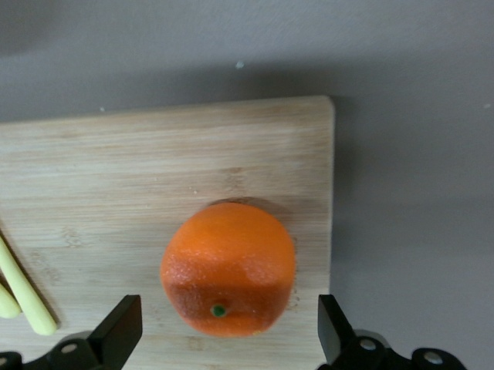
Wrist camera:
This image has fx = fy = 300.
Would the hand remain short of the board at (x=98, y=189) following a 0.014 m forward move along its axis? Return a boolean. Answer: True
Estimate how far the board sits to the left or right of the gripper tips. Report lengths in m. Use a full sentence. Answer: I need to move sideways to line up with the board, and the move is 0.085 m left.
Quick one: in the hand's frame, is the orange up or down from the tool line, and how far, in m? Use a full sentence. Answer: In the end effector's frame, the orange's up/down displacement from the approach line is 0.030 m up.
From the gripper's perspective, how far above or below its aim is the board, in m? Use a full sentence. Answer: In gripper coordinates, the vertical delta from the gripper's pointing axis to the board is 0.059 m up.
